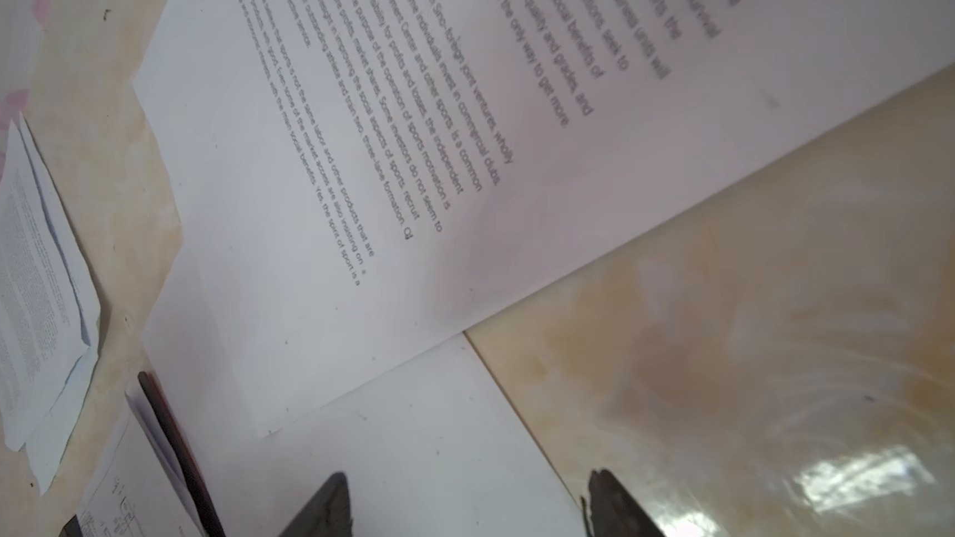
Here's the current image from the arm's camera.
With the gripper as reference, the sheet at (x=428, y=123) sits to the left.
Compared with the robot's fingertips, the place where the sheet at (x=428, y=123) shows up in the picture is higher.
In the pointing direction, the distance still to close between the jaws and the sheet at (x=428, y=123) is 0.078 m.
